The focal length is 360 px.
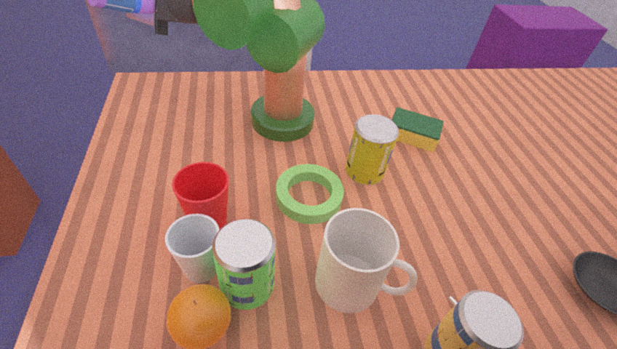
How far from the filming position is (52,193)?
61.66 inches

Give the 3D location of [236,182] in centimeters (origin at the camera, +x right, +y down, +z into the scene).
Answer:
(-12.7, 1.4, 62.9)

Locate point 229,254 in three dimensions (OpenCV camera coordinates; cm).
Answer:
(-9.0, 9.1, 40.7)

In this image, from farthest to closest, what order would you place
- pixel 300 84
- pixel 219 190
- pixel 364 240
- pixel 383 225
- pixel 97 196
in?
pixel 300 84 > pixel 97 196 > pixel 219 190 > pixel 364 240 > pixel 383 225

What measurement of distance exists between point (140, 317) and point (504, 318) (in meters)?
0.429

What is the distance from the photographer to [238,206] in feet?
1.944

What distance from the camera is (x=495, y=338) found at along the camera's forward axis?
354mm

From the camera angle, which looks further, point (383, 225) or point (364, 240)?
point (364, 240)

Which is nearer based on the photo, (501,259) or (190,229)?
(190,229)

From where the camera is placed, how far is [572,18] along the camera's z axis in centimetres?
189.1

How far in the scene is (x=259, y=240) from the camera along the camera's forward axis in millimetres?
423

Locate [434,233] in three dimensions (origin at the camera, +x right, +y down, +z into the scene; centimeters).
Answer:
(20.9, 9.7, 58.9)

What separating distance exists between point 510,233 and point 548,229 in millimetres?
75

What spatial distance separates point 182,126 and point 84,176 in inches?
7.72

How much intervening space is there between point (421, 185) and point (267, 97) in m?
0.336

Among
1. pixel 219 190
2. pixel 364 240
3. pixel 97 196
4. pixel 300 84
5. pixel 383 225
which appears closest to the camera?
pixel 383 225

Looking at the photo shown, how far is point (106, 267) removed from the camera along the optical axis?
49.9 centimetres

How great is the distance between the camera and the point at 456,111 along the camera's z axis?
0.839 metres

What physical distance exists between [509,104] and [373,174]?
492mm

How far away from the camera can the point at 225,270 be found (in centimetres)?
40.2

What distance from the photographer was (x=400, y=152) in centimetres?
72.1

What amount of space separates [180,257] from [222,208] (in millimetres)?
98

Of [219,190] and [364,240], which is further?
[219,190]
